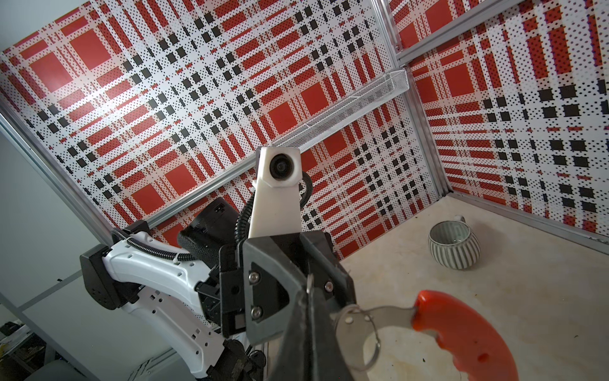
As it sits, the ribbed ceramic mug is 3.1 inches tall.
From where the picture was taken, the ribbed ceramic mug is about 18.4 inches away.
